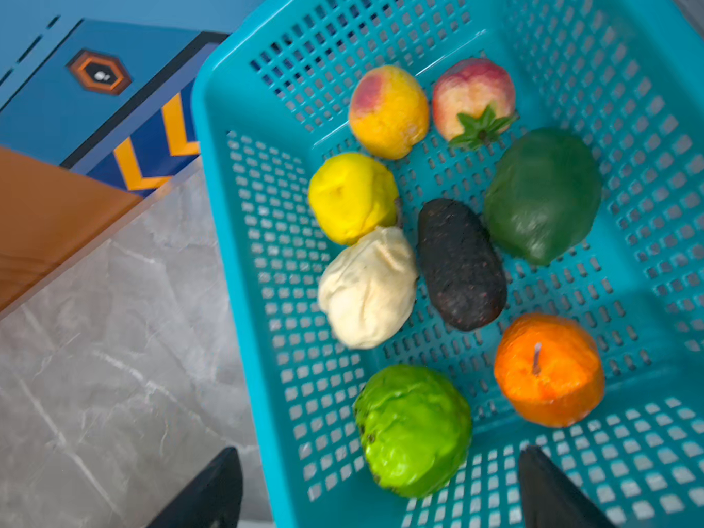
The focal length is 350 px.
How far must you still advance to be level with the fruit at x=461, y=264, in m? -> 0.132
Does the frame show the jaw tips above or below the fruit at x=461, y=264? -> below
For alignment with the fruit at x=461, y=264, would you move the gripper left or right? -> right
